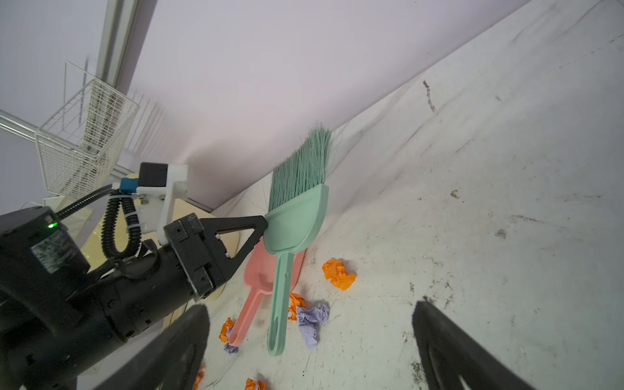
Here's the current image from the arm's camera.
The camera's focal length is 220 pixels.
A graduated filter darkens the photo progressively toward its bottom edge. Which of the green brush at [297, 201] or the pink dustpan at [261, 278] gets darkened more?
the pink dustpan

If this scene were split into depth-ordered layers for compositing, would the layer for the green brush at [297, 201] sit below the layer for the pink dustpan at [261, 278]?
no

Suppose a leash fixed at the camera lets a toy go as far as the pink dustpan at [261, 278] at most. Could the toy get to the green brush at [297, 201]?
yes

